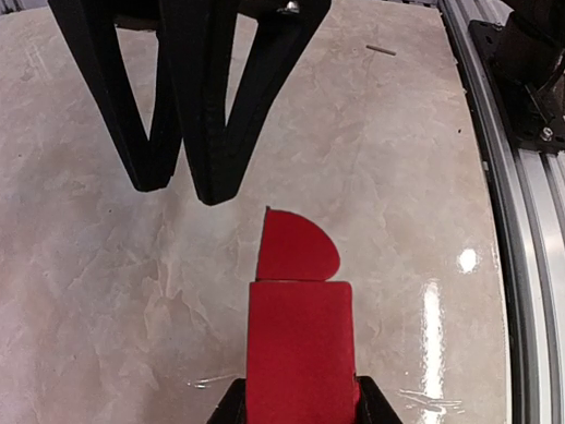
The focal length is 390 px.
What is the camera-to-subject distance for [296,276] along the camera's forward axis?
93mm

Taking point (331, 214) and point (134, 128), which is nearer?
point (134, 128)

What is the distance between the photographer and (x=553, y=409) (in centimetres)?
17.5

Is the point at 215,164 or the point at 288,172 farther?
the point at 288,172

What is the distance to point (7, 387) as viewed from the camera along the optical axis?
0.19 meters

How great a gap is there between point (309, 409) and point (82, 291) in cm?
20.2

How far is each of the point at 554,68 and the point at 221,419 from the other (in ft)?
1.22

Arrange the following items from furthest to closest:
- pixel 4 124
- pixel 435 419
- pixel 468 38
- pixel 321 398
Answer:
1. pixel 468 38
2. pixel 4 124
3. pixel 435 419
4. pixel 321 398

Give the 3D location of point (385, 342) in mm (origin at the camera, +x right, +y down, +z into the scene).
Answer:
(58, 75, 207)

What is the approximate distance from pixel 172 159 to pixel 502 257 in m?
0.23

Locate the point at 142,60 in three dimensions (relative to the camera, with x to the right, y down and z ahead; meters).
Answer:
(-0.143, -0.152, 0.353)

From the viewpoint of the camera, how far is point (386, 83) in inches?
12.77

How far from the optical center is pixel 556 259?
22.8 centimetres

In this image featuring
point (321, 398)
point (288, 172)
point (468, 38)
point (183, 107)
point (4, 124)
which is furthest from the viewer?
point (468, 38)

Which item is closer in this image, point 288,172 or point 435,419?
point 435,419

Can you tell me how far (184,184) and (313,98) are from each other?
0.13m

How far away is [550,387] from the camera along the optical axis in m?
0.18

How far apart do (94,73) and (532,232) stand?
28.4 cm

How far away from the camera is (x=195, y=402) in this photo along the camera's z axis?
0.626 feet

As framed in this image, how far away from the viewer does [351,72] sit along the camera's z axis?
332mm

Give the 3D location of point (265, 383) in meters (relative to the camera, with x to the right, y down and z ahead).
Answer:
(-0.004, 0.038, 0.079)

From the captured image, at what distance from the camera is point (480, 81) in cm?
33.1

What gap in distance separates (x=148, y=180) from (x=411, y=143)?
8.64 inches
